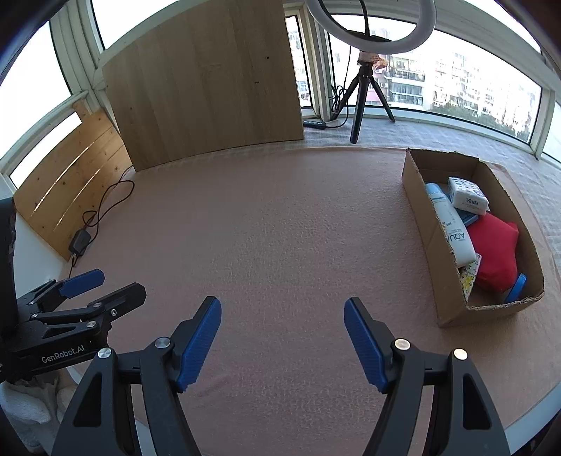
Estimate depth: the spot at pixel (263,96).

397 mm

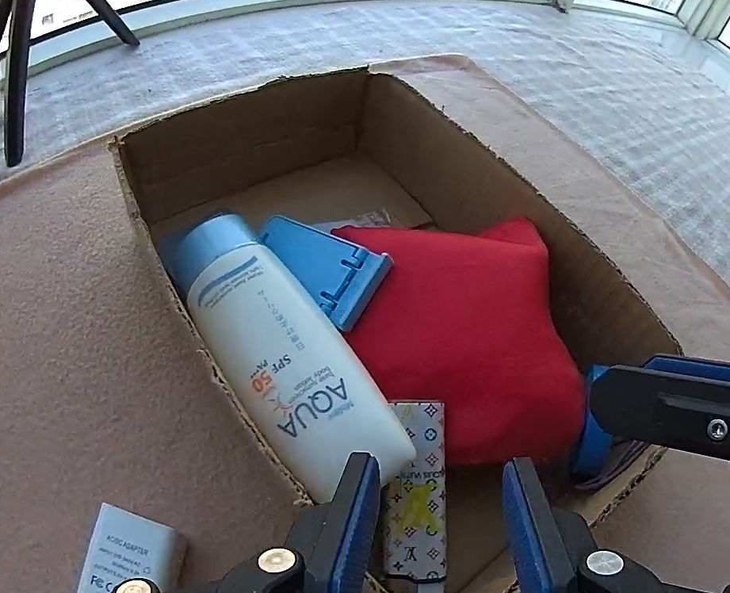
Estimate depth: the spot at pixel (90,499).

175 mm

